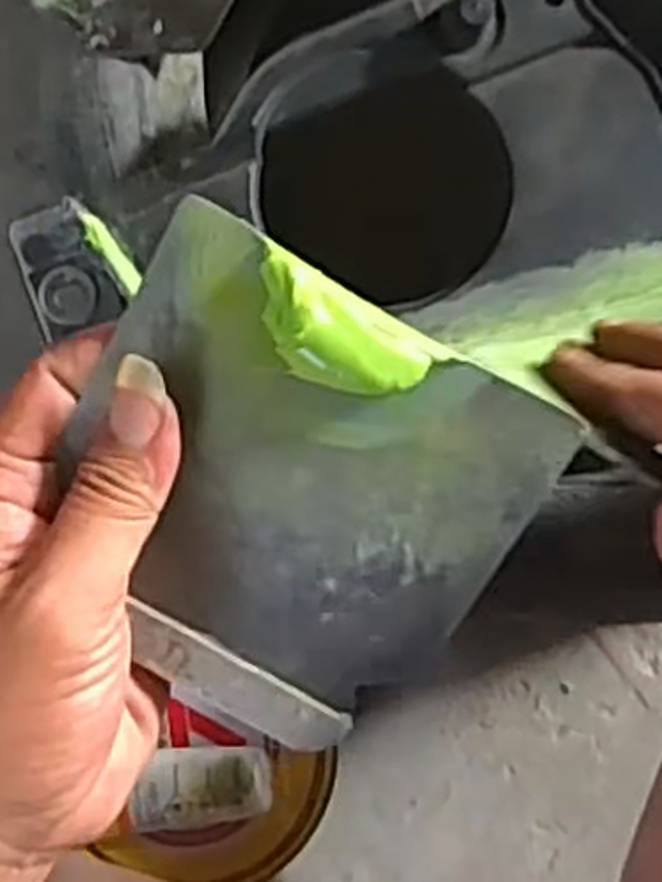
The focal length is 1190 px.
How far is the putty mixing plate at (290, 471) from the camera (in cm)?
31.7
